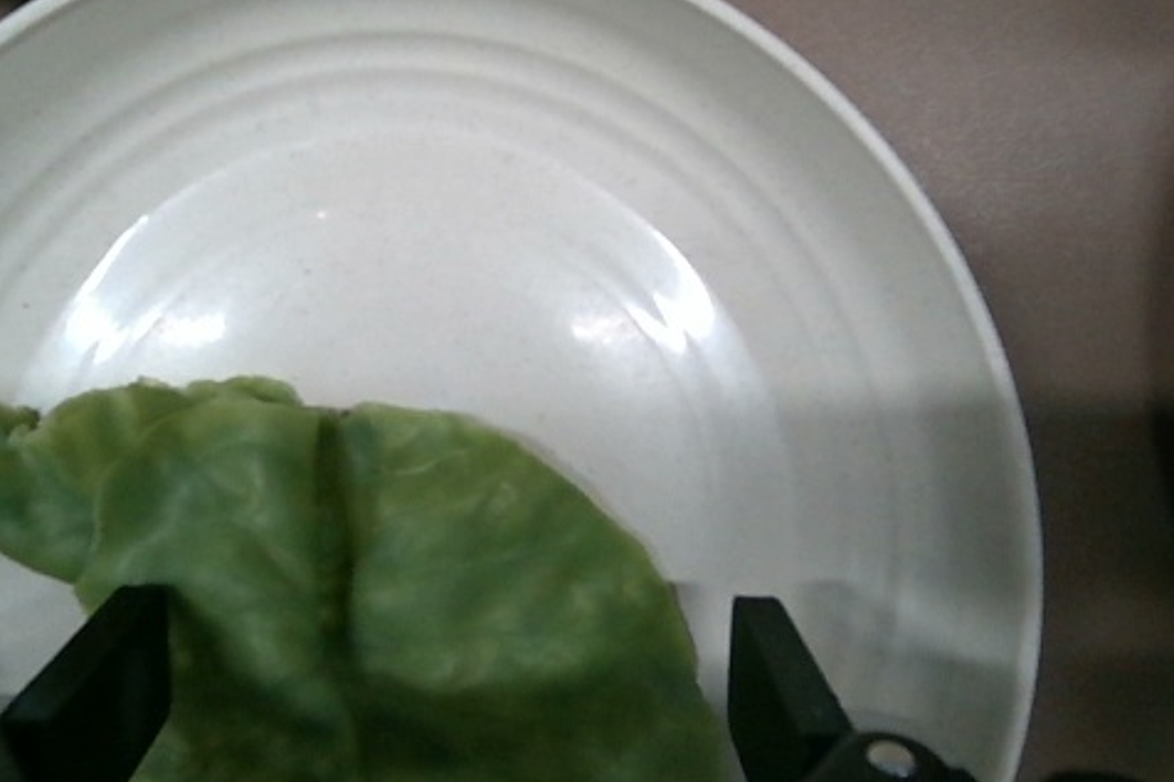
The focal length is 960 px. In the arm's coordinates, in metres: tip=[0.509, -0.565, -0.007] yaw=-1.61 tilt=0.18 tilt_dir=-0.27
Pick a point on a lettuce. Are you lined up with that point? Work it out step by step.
Lettuce: at (435, 662)
Going straight down, the gripper lands at: (450, 641)
Gap right in the picture ≈ -0.002 m
Gap up in the picture ≈ 0.003 m
Picture right, in the arm's axes = (cos(yaw), sin(yaw)) = (cos(-1.61), sin(-1.61)) = (-0.039, -0.999)
Picture up, in the arm's axes = (-sin(yaw), cos(yaw)) = (0.999, -0.039)
Move = gap right * picture right + gap up * picture up = -0.002 * (-0.039, -0.999) + 0.003 * (0.999, -0.039) = (0.003, 0.002) m
Target = tip + move = (0.509, -0.565) + (0.003, 0.002) = (0.512, -0.563) m
Length of the move = sqrt(0.003^2 + 0.002^2) = 0.004 m
Lined up (within 0.02 m)? 0.004 < 0.02, so yes
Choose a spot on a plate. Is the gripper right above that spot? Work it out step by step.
Plate: at (413, 156)
Going straight down, the gripper lands at: (450, 641)
Gap right in the picture ≈ -0.005 m
Gap up in the picture ≈ 0.083 m
Picture right, in the arm's axes = (cos(yaw), sin(yaw)) = (cos(-1.61), sin(-1.61)) = (-0.039, -0.999)
Picture up, in the arm's axes = (-sin(yaw), cos(yaw)) = (0.999, -0.039)
Move = gap right * picture right + gap up * picture up = -0.005 * (-0.039, -0.999) + 0.083 * (0.999, -0.039) = (0.083, 0.002) m
Target = tip + move = (0.509, -0.565) + (0.083, 0.002) = (0.592, -0.563) m
Length of the move = sqrt(0.083^2 + 0.002^2) = 0.083 m
Lined up (within 0.02 m)? 0.083 >= 0.02, so no
